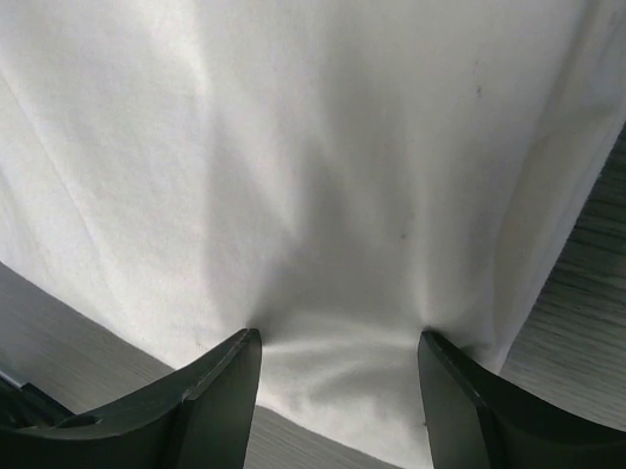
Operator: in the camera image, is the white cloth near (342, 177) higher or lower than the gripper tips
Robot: higher
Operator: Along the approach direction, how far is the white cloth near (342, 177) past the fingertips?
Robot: approximately 2.4 cm
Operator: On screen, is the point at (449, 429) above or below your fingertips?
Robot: below
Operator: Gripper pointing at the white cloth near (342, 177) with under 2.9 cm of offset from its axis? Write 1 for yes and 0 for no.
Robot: 0
